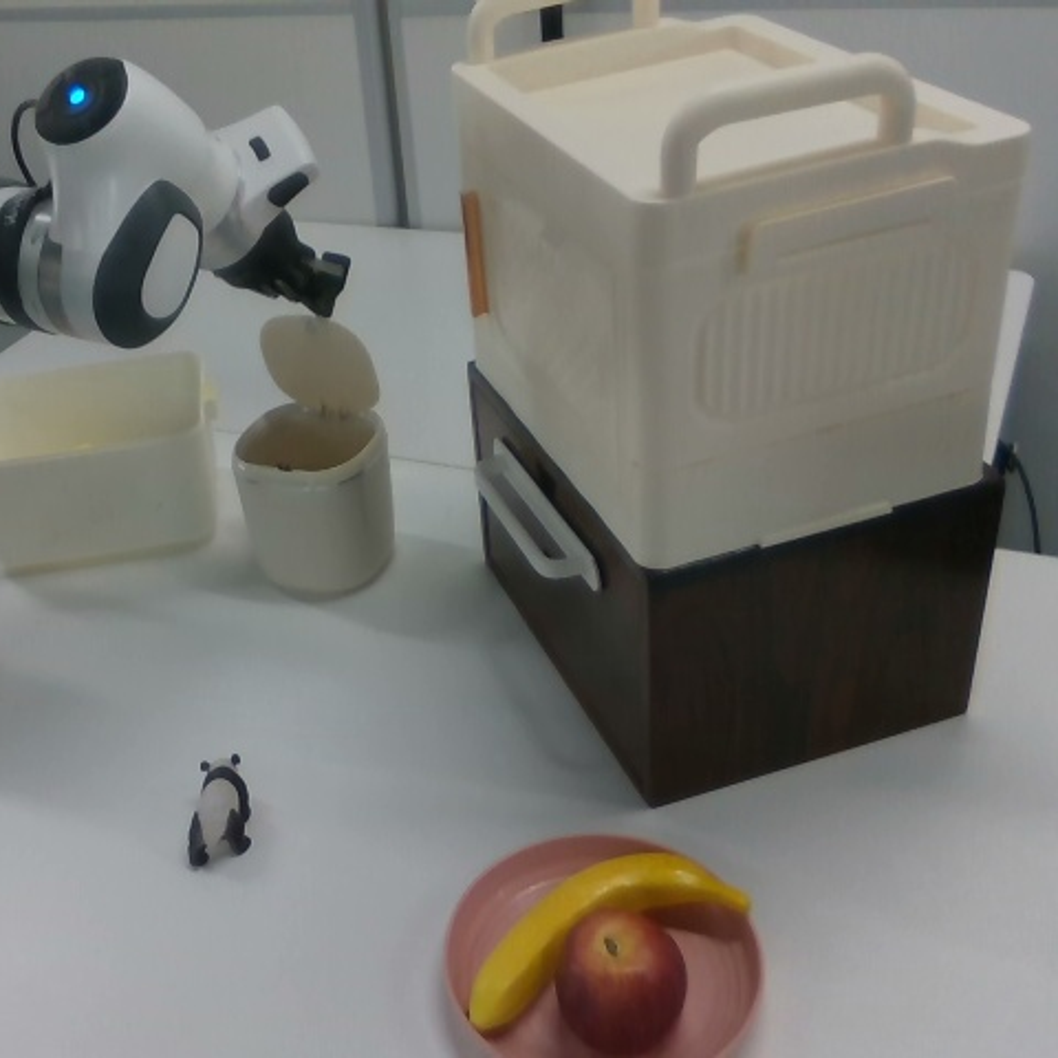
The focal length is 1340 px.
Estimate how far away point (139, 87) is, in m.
0.855
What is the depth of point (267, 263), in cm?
102.4
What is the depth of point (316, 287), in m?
1.117
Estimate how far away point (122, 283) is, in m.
0.866
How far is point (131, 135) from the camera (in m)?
0.851
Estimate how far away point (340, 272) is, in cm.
106.5
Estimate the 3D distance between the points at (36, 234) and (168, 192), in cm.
9.2
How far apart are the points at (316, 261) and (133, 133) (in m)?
0.241
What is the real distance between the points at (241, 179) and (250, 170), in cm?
1.2
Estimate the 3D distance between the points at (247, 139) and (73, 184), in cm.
16.7
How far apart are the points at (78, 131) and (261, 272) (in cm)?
21.8
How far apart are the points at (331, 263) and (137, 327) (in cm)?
22.7
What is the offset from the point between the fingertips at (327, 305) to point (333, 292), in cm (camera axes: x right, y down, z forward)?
0.7, 0.4, -8.5
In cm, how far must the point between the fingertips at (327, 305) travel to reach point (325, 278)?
9.7
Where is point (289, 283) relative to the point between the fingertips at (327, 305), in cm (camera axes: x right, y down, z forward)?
-2.8, -0.2, -9.3
